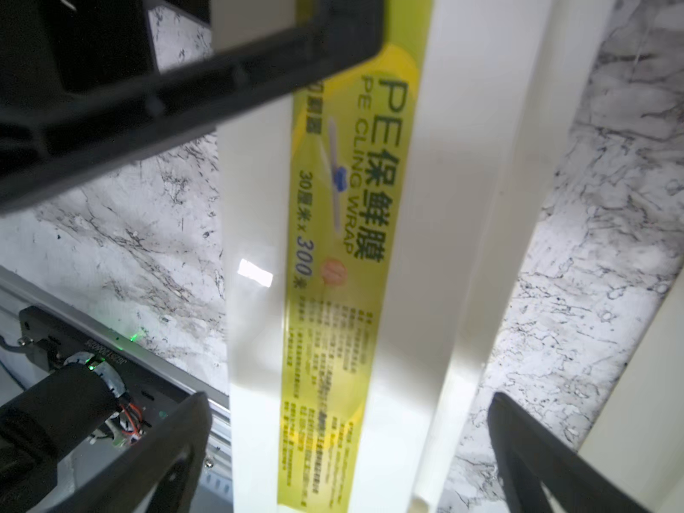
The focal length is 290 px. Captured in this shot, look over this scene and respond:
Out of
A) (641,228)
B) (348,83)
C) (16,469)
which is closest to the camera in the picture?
(348,83)

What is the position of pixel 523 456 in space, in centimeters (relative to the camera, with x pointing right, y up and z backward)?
(5.1, -5.3, -8.0)

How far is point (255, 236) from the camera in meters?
0.08

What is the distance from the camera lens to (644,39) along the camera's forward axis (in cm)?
11.5

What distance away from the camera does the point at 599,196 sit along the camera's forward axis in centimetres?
13.7

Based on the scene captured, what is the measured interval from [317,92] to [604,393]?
0.725ft

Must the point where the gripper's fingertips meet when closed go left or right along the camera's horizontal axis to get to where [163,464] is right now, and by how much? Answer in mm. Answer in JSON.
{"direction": "left", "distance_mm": 48}

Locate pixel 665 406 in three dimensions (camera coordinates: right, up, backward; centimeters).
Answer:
(18.3, -7.9, -15.6)

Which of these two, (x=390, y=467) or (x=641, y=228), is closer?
(x=390, y=467)

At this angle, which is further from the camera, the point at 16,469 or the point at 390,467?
the point at 16,469

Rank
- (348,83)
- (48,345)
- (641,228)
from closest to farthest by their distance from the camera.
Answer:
(348,83)
(641,228)
(48,345)

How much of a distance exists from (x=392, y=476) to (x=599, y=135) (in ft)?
0.54

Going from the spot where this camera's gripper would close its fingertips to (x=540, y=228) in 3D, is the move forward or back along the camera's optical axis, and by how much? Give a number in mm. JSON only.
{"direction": "forward", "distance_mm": 53}

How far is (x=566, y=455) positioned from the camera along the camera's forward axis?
0.222ft

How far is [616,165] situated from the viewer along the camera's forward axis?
131 millimetres

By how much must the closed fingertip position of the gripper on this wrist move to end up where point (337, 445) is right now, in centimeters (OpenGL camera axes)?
(-0.5, -1.2, -0.4)

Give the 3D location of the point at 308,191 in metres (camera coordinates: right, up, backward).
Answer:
(-0.009, 0.016, -0.073)

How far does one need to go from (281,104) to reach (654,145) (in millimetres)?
168

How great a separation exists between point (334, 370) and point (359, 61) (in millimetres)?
77

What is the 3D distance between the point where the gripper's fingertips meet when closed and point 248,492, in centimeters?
6.4

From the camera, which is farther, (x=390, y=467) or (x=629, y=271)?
(x=629, y=271)

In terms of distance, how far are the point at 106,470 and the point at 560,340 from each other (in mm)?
204

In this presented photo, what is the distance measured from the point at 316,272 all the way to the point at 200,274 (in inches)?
7.00

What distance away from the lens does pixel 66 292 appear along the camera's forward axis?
27.9cm

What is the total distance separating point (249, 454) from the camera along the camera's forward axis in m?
0.11

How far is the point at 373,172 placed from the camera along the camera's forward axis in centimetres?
6.8

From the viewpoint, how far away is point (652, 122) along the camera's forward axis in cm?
12.3
